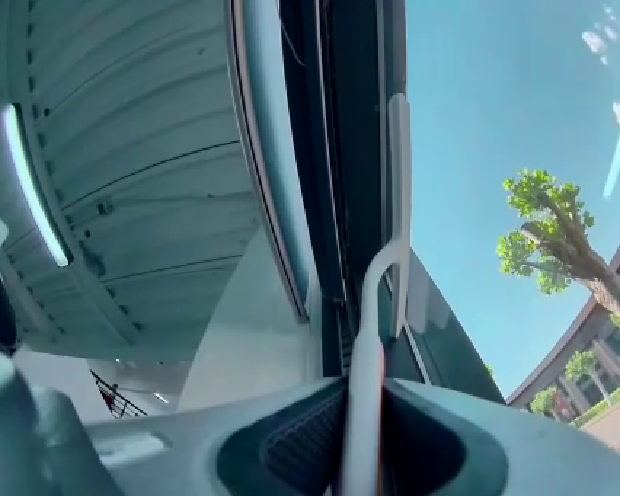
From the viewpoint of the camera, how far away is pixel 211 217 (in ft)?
4.562

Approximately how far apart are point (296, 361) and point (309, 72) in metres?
0.344

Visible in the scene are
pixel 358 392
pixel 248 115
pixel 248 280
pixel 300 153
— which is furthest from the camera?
pixel 248 280

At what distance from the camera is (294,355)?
308 mm

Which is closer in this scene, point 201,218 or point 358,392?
point 358,392

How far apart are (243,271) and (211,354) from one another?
23.9cm

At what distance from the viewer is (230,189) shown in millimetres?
1301

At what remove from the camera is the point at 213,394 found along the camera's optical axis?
276 mm

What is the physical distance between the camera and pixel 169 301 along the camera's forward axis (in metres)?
1.755

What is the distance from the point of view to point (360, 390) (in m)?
0.087

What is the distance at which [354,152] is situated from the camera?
24.7 cm

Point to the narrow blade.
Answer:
(399, 194)

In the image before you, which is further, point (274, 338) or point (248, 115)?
point (274, 338)

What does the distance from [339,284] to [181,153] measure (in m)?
1.353

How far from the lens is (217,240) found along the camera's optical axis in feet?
4.817

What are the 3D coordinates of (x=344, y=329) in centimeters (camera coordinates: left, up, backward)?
(-3.9, -10.0, -25.6)

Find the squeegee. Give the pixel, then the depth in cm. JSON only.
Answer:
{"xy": [371, 330], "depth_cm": 10.3}

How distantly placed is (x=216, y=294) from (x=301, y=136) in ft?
5.565

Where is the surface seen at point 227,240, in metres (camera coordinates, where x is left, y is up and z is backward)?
(0.536, 0.051, -1.462)
